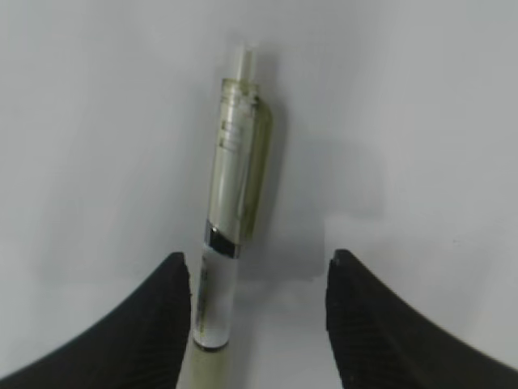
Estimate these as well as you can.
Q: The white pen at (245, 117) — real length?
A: My estimate is 9.2 cm.
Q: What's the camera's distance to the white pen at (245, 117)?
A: About 10.6 cm.
